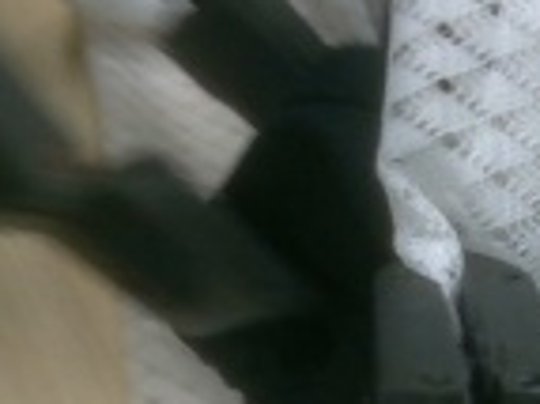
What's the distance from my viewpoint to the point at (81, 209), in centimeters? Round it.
12 centimeters

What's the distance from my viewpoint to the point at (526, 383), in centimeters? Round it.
8 centimeters

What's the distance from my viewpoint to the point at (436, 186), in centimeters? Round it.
13 centimeters

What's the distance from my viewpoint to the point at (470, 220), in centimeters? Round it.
13 centimeters

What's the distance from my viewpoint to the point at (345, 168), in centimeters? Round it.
13 centimeters

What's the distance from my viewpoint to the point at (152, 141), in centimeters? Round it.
20 centimeters

